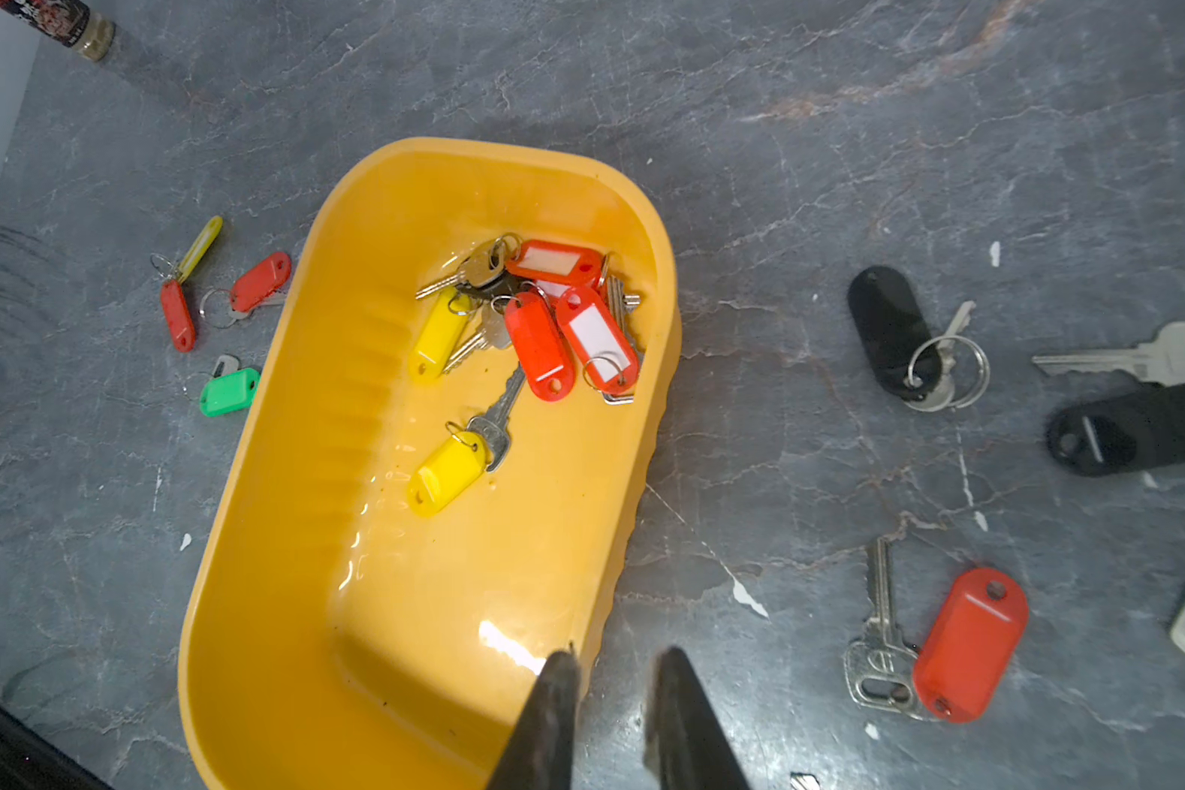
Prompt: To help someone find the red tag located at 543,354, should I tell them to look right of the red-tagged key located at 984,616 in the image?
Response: no

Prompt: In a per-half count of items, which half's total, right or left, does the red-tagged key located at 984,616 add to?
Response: right

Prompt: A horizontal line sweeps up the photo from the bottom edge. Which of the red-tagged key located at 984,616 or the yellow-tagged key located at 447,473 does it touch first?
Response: the red-tagged key

